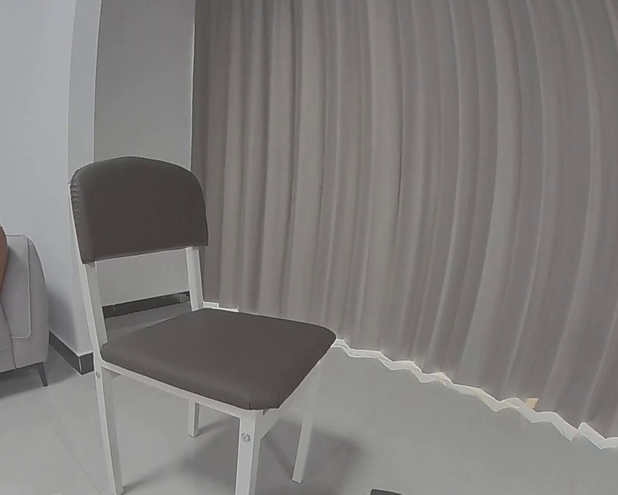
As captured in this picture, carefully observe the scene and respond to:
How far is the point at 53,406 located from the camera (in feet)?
2.73

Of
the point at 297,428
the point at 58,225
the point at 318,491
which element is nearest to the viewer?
the point at 318,491

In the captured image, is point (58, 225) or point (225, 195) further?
point (225, 195)

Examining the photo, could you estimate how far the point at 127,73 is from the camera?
194.7 centimetres

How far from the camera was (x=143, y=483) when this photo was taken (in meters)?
0.61

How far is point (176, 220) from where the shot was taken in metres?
0.72

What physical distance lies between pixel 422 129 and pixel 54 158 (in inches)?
65.46

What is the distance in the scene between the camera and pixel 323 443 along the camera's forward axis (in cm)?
94.8

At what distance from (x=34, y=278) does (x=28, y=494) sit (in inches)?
30.48

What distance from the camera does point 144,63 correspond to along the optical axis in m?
2.06

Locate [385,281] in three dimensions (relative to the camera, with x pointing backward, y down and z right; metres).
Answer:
(-1.780, 0.168, 0.410)

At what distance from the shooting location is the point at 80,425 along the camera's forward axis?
77.3 cm

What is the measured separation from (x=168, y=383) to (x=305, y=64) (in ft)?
6.62

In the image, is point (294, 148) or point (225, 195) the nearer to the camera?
point (294, 148)

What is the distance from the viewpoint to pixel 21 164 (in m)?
1.23

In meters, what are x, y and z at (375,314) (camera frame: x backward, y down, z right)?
(-1.789, 0.345, 0.369)

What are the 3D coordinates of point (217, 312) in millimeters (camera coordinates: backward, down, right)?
(-787, 160, -225)

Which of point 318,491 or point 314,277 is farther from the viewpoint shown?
point 314,277

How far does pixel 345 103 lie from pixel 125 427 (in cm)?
188.6

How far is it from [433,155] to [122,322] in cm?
202.0

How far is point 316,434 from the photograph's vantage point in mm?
990

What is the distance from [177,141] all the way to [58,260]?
147.7 centimetres

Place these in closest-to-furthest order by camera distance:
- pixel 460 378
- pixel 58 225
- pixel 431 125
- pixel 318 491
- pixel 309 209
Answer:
pixel 318 491, pixel 58 225, pixel 460 378, pixel 431 125, pixel 309 209
